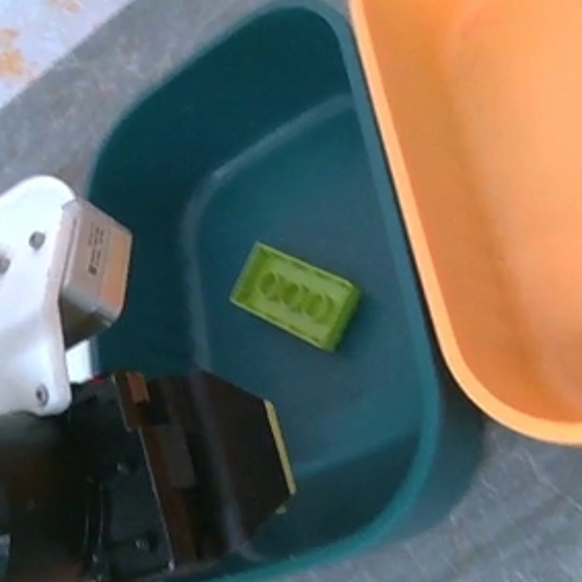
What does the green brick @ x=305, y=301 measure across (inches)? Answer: It measures about 1.3 inches.
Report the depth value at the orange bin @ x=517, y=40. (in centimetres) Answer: Its depth is about 34.3 centimetres.
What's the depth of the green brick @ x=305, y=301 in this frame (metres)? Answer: About 0.368 metres from the camera.
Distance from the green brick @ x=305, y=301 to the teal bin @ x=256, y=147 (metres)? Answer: Around 0.101 metres, point to point.
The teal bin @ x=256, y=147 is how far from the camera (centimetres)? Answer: I'd estimate 41.4 centimetres.
